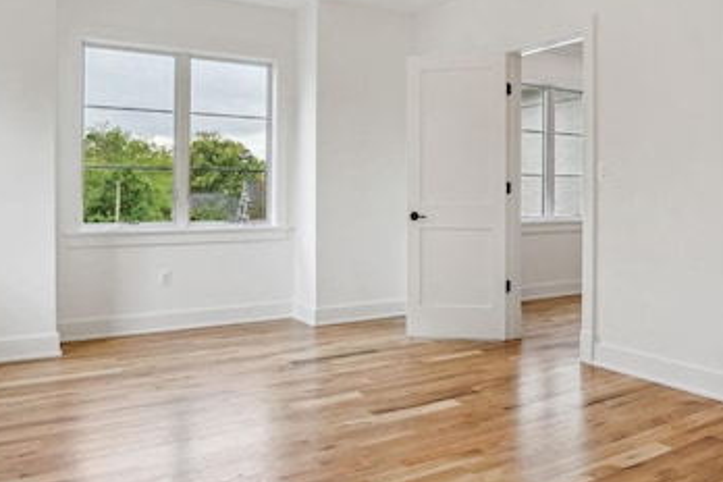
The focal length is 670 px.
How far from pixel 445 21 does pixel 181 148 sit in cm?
234

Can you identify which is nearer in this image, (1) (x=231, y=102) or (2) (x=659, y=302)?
(2) (x=659, y=302)

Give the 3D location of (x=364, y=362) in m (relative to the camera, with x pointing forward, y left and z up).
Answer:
(4.22, -0.03, -0.76)

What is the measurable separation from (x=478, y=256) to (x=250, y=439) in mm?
2454

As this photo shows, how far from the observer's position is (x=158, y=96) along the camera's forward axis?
535 centimetres

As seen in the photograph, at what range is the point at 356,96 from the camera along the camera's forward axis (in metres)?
5.52

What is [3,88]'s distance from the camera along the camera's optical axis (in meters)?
4.39

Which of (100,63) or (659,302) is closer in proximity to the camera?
(659,302)

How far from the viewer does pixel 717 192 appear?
3237 mm

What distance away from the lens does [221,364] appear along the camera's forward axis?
4.23m

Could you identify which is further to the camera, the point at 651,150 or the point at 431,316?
the point at 431,316

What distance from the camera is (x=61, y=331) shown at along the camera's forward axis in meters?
5.03

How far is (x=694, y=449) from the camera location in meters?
2.62

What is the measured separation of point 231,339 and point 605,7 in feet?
11.1

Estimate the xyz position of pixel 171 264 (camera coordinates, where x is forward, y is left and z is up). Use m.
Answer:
(5.35, 1.44, -0.18)

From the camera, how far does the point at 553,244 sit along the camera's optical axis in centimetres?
681

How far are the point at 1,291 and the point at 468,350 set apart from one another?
2992 millimetres

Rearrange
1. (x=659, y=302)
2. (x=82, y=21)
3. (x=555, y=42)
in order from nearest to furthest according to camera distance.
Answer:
(x=659, y=302) < (x=555, y=42) < (x=82, y=21)

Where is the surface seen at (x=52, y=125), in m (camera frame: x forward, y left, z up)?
(4.53, 1.96, 0.75)

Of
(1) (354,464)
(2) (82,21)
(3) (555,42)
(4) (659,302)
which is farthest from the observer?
(2) (82,21)

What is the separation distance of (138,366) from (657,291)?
10.2 ft

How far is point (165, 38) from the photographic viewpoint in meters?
5.25

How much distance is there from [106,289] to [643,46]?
4.06 m
